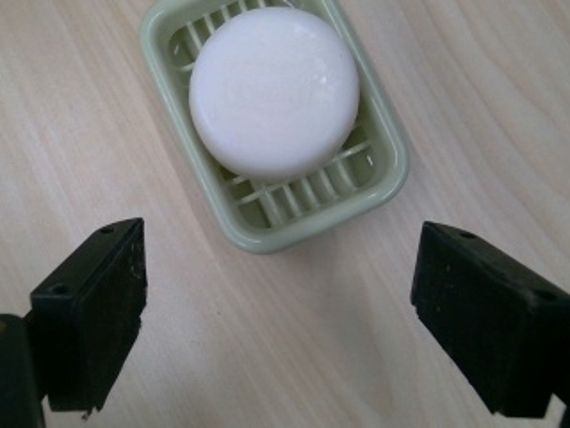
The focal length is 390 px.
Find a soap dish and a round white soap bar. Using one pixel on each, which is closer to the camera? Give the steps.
Soap dish: pixel (271, 214), depth ≈ 17.3 cm
Round white soap bar: pixel (275, 90), depth ≈ 14.1 cm
Compare the depths: 14.1 < 17.3
Closer to the camera: round white soap bar
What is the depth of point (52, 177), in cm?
20.3
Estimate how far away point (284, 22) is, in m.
0.141
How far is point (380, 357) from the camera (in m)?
0.188
